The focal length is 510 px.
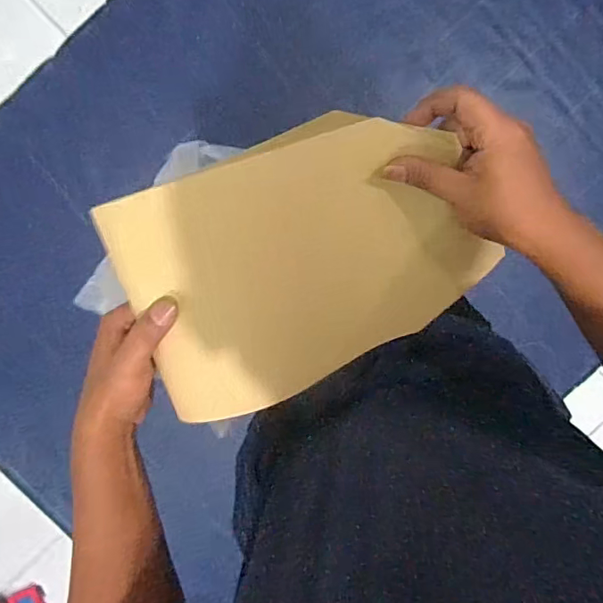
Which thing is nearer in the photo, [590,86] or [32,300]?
[590,86]

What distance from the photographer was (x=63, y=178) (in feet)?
4.471

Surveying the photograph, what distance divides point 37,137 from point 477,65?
44.79 inches

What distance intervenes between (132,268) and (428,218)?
0.765 ft

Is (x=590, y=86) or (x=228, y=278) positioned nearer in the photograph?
(x=228, y=278)

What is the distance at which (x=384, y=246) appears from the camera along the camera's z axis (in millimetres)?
414

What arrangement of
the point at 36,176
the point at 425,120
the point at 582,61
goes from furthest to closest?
the point at 36,176
the point at 582,61
the point at 425,120

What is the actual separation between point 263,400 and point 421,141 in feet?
0.757

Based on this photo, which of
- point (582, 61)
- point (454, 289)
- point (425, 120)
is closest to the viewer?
point (425, 120)

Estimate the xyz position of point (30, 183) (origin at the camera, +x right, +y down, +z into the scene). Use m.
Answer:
(-0.715, -0.312, 1.346)

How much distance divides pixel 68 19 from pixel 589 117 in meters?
1.354

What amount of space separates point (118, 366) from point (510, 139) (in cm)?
32.4

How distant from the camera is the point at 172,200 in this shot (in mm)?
353

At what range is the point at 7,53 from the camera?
4.301ft

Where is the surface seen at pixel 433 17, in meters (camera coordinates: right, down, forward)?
(0.309, -0.667, 1.198)

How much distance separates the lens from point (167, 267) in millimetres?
370

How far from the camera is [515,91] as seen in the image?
1.311 m

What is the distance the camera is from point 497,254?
41.6 cm

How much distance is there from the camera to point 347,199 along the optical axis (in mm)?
395

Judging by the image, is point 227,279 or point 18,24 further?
point 18,24

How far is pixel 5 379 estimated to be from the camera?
4.615 feet

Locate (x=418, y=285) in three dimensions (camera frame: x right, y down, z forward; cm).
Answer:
(9.8, -1.3, 42.5)

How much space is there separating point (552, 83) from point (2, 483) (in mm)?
1777
